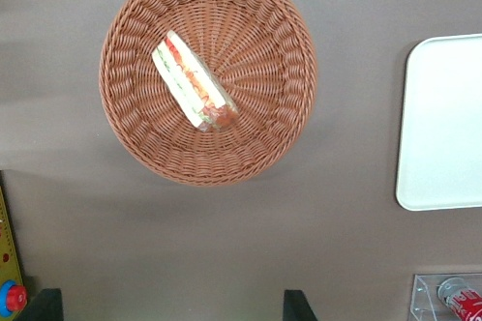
the sandwich z distance from camera (inches) = 18
lateral gap from the jaws to the round reddish-brown wicker basket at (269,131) (inches; use signs: + is right) = 4
approach-axis distance from fingertips to the round reddish-brown wicker basket (inches) = 16
wrist-cam fingertip alignment to the sandwich (inches; count right and up as positive) = 0, 5
Cam-frame gripper up/down to face the round reddish-brown wicker basket = up
